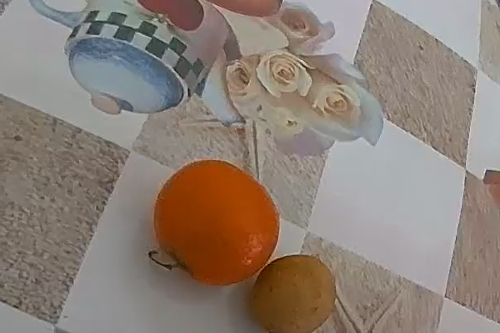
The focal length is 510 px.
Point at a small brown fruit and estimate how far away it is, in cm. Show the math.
Pixel: (291, 301)
Edges: (250, 296), (333, 296)
Size in pixels = 333 − 250 = 83 px
Actual size ≈ 2.4 cm
Depth = focal length × actual size ÷ size in pixels = 510 × 2.4 ÷ 83 = 14.7 cm
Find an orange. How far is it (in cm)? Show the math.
Pixel: (217, 222)
Edges: (157, 196), (273, 249)
Size in pixels = √((273 − 157)² + (249 − 196)²) = 128 px
Actual size ≈ 3.5 cm
Depth = focal length × actual size ÷ size in pixels = 510 × 3.5 ÷ 128 = 13.9 cm
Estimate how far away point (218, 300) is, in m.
0.159
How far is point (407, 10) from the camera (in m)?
0.218
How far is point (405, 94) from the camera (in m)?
0.207
